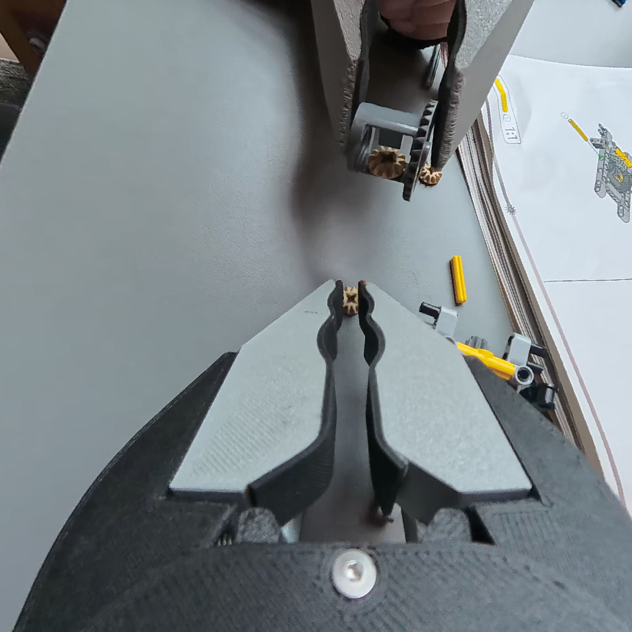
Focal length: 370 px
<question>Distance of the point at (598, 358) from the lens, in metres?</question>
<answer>That's 0.155 metres.</answer>
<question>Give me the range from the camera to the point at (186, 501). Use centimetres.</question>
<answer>6.5 centimetres, roughly.</answer>
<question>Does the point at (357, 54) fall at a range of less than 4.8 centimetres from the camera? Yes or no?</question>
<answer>No.</answer>
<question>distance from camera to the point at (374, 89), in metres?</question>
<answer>0.203 metres or so.</answer>
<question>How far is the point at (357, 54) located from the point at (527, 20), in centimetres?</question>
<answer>Approximately 21.8 centimetres.</answer>
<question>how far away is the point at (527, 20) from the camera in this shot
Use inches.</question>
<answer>It's roughly 9.3 inches from the lens.</answer>
